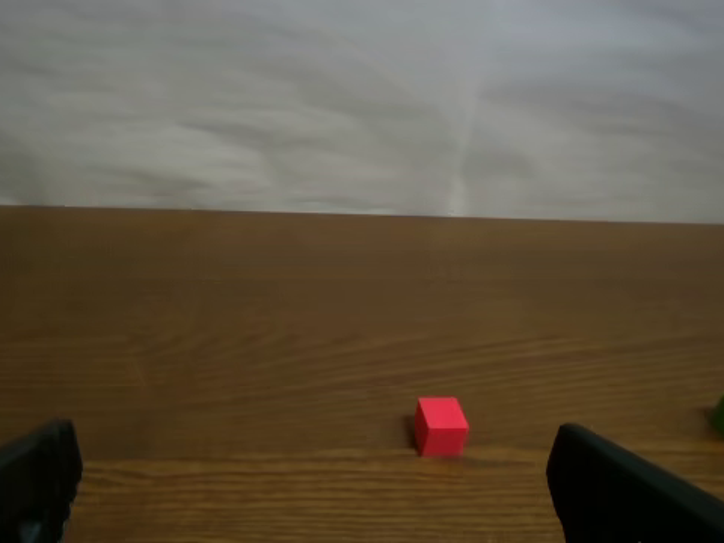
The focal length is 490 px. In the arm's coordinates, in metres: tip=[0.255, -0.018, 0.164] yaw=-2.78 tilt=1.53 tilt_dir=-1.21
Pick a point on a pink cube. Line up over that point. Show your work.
Pink cube: pixel (442, 426)
Going straight down, the gripper lands: below the image
Offset right in the image ~ 0.090 m
Offset up in the image ~ 0.155 m
Image right, in the arm's axes = (cos(yaw), sin(yaw)) = (cos(-2.78), sin(-2.78)) = (-0.935, -0.354)
Image up, in the arm's axes = (-sin(yaw), cos(yaw)) = (0.354, -0.935)
Move = offset right * image right + offset up * image up = 0.090 * (-0.935, -0.354) + 0.155 * (0.354, -0.935) = (-0.029, -0.177) m
Goal = tip + move = (0.255, -0.018) + (-0.029, -0.177) = (0.226, -0.195) m
Length of the move = sqrt((-0.029)**2 + (-0.177)**2) = 0.179 m
Lined up before the move (within 0.02 m)? 0.179 >= 0.02, so no
